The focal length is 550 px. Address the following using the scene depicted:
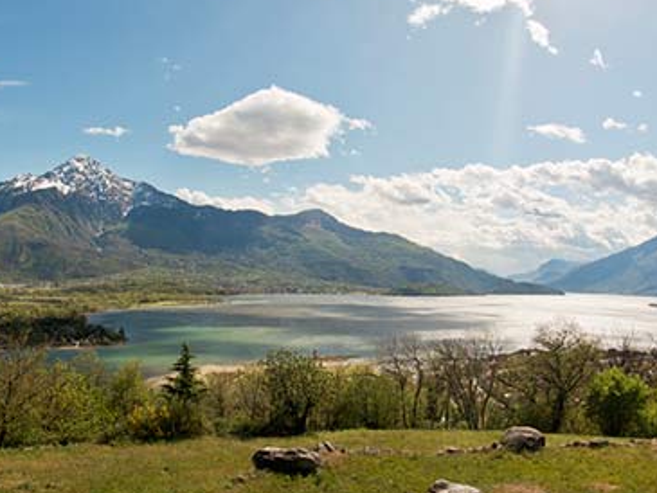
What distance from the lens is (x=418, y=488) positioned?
2862cm

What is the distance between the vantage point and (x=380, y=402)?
74099mm

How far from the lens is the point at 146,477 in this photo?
3522 centimetres

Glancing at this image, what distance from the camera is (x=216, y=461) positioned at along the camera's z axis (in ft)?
131

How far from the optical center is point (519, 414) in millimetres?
74702

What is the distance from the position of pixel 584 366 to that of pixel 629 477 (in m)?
47.2

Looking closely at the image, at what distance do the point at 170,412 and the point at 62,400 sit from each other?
1563 cm

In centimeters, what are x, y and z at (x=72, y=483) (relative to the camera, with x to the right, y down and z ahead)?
(-1583, 1454, 3370)

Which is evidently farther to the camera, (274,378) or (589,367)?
(589,367)

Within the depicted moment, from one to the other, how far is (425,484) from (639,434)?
46.0 meters

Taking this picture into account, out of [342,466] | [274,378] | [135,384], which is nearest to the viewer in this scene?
[342,466]

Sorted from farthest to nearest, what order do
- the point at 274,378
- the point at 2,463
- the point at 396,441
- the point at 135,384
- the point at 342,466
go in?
the point at 135,384 → the point at 274,378 → the point at 396,441 → the point at 2,463 → the point at 342,466

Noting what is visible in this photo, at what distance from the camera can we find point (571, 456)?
113ft

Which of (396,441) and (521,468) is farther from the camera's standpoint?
(396,441)

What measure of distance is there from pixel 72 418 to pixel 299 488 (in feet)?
135

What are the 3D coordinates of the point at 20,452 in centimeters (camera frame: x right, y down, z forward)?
(-2489, 1658, 4361)

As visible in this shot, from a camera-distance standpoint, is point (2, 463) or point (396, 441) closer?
point (2, 463)

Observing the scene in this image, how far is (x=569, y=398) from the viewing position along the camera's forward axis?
77764 mm

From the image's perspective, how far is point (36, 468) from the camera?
37.6m

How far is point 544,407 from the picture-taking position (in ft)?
242

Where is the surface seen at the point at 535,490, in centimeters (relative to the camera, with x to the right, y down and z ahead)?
(981, 1167, 2823)

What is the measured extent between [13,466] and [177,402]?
18080 millimetres

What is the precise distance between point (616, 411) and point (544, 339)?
14.0m
